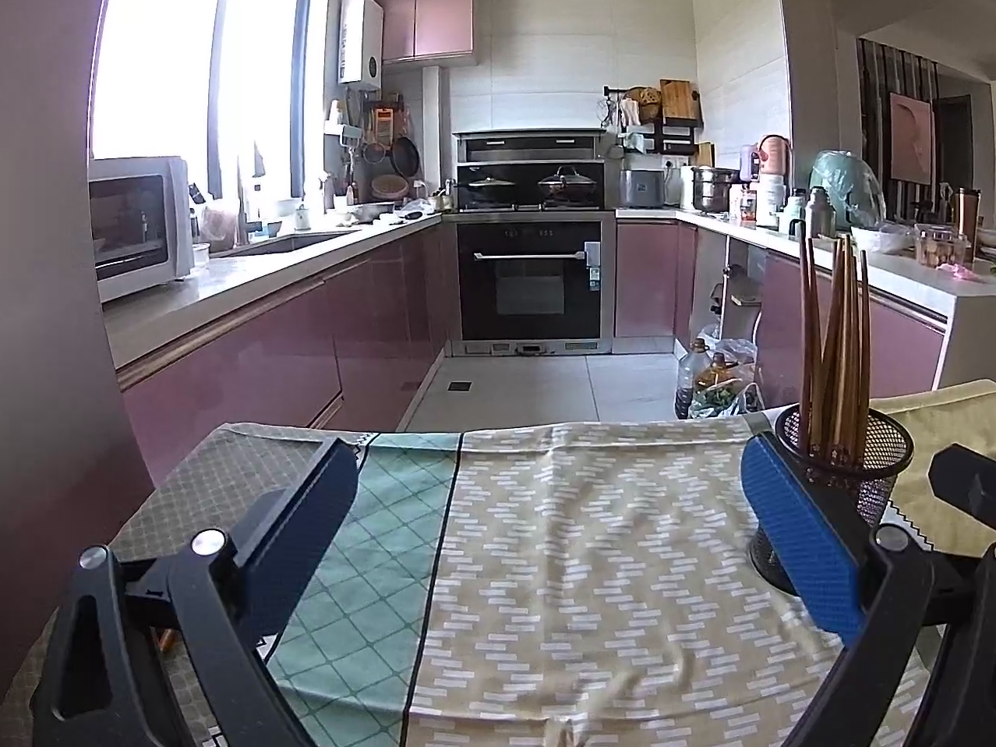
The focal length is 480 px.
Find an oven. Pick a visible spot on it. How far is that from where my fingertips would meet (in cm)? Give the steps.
Where the fingertips would meet: pixel (547, 428), depth ≈ 13.1 cm
Oven: pixel (534, 279), depth ≈ 255.7 cm
Ahead = object depth − fingertip depth = 255.7 − 13.1 = 242.6 cm
Right of the fingertips ≈ -7.5 cm
Down from the fingertips ≈ -16.1 cm
Distance = √(ahead² + right² + down²) = √(242.6² + (-7.5)² + (-16.1)²) = 243.2 cm
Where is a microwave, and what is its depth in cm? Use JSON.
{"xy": [148, 194], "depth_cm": 64.0}
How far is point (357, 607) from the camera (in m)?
0.227
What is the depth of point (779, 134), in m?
1.812
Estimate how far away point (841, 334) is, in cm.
27.2
